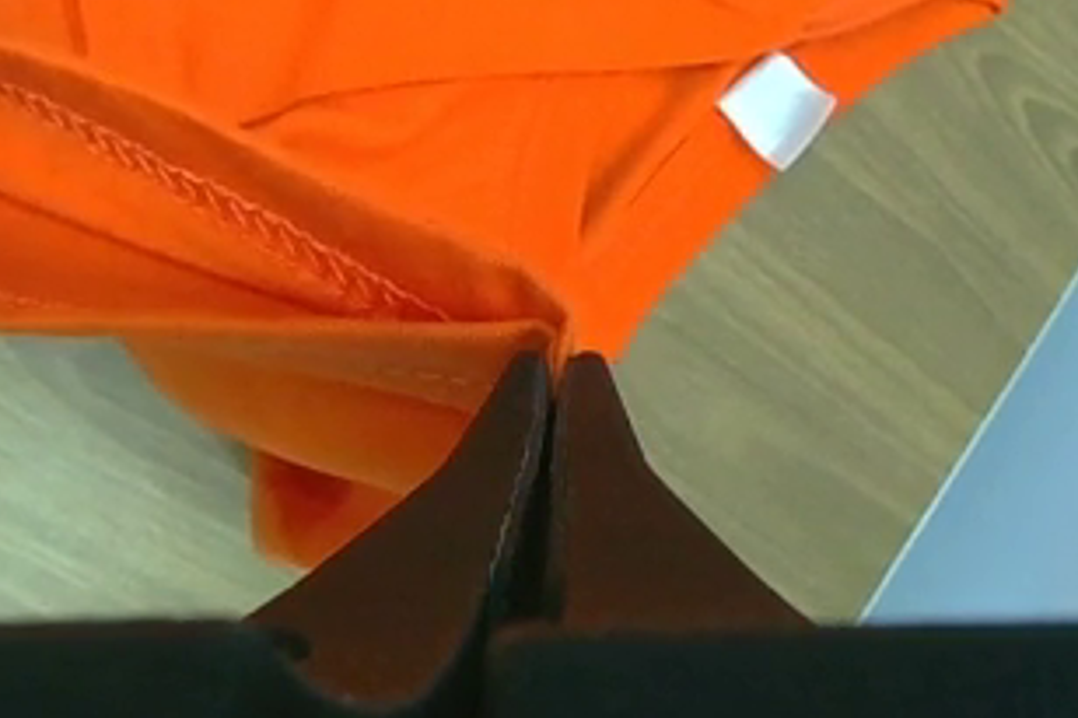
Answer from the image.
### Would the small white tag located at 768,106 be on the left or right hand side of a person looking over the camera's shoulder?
right

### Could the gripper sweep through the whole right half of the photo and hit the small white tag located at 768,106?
yes

